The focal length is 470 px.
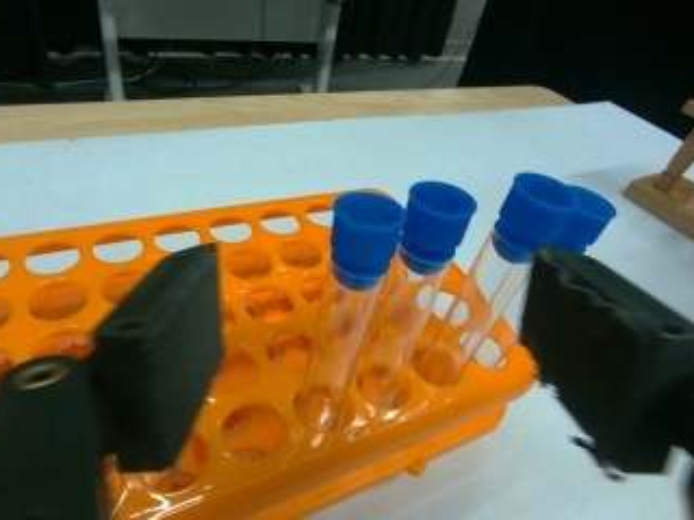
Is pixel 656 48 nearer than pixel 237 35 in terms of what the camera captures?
Yes

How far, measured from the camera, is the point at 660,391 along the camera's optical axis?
0.068m

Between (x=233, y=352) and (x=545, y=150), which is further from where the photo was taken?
(x=545, y=150)

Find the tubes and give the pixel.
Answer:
[391,293]

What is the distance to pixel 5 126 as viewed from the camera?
335 millimetres

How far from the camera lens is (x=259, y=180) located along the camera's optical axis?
31.5 centimetres

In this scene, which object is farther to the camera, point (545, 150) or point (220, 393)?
point (545, 150)

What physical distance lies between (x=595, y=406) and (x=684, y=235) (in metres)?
0.377

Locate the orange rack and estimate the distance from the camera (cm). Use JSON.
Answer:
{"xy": [1, 326], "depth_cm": 14.8}

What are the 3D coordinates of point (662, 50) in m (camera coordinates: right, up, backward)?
(0.672, 0.447, -1.023)

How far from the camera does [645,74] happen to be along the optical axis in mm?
1062

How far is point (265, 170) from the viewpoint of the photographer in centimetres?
32.7

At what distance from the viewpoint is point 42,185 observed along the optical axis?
0.876 ft

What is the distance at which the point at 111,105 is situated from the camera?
15.44 inches

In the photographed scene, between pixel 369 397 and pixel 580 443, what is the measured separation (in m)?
0.119

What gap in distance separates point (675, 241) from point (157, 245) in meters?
0.374

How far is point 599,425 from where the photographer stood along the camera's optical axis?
7.5 centimetres

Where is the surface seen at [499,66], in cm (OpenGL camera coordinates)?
(45.0, 57.4, -140.4)

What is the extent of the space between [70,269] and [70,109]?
27.5 centimetres
